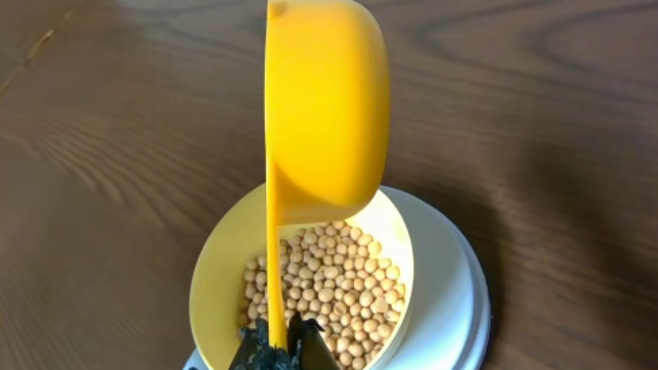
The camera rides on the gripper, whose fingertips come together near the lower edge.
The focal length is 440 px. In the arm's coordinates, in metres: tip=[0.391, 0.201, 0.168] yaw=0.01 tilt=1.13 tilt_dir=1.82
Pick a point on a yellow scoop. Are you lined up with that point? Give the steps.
Yellow scoop: pixel (329, 101)
Spot straight below the gripper: below the picture
Error right in the picture ≈ 0.026 m
Error up in the picture ≈ 0.051 m
Picture right, in the arm's axes = (cos(yaw), sin(yaw)) = (cos(0.01), sin(0.01)) = (1.000, 0.010)
Picture up, in the arm's axes = (-sin(yaw), cos(yaw)) = (-0.010, 1.000)
Move = error right × picture right + error up × picture up = 0.026 × (1.000, 0.010) + 0.051 × (-0.010, 1.000) = (0.025, 0.051) m
Target = tip + move = (0.391, 0.201) + (0.025, 0.051) = (0.416, 0.252) m
Length of the move = √(0.025² + 0.051²) = 0.057 m
Lined up (within 0.02 m)? 0.057 ≥ 0.02, so no
